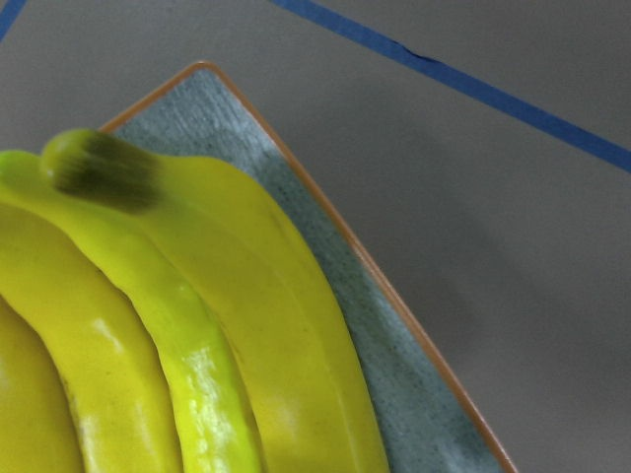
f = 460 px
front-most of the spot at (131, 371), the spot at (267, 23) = spot at (131, 371)
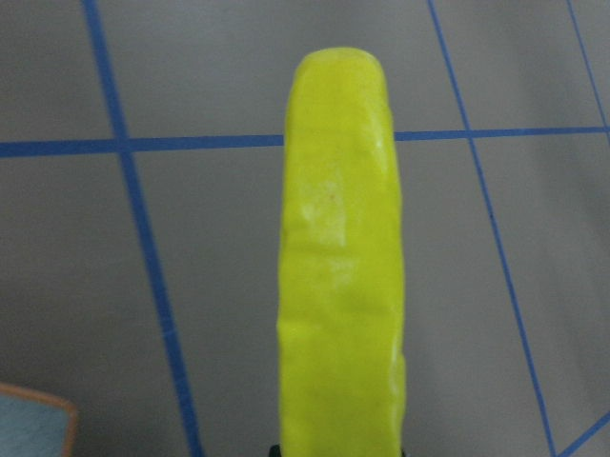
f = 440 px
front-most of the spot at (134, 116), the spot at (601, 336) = spot at (134, 116)
